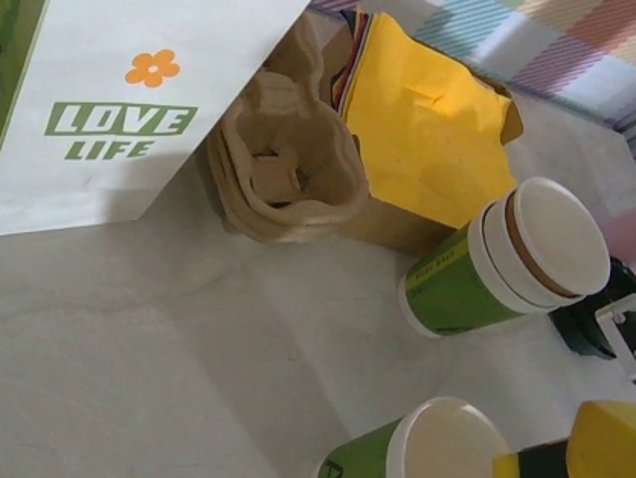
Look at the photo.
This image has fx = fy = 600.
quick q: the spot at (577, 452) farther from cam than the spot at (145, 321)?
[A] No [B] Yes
A
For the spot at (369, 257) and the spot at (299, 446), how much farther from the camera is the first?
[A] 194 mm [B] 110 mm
B
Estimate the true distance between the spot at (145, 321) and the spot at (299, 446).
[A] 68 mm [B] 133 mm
B
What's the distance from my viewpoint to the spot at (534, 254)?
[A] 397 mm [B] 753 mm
A
